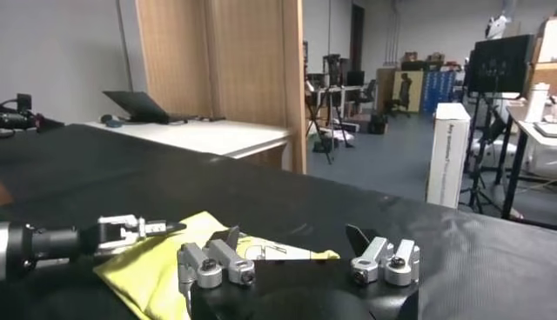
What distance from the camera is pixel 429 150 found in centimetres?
406.0

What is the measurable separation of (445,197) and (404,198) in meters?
0.672

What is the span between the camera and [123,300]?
13.82 inches

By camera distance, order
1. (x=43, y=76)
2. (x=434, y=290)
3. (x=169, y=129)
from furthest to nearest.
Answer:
(x=43, y=76) > (x=169, y=129) > (x=434, y=290)

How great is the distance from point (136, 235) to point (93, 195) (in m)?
0.407

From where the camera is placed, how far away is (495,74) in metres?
1.806

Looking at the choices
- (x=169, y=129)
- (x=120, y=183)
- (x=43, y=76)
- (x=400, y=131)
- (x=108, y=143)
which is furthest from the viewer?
(x=400, y=131)

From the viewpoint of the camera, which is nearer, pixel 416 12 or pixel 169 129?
pixel 169 129

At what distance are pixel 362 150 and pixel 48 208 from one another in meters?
3.929

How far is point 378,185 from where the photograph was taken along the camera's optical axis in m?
2.887

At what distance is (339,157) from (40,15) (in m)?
3.644

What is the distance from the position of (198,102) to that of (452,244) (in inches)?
88.33

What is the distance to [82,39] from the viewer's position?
3128 mm

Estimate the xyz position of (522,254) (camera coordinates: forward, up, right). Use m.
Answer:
(0.424, -0.133, 0.362)

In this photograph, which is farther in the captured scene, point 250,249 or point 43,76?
point 43,76

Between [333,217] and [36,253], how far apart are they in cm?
43.9

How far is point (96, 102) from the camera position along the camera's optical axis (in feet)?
10.874

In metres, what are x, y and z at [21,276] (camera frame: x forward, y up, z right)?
(0.312, -0.123, -0.284)

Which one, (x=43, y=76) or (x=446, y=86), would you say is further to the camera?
(x=446, y=86)

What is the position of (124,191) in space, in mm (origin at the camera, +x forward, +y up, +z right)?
(691, -65, -379)

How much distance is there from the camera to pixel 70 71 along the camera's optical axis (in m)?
3.099

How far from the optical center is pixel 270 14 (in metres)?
1.640

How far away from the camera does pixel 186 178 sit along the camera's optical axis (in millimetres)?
770
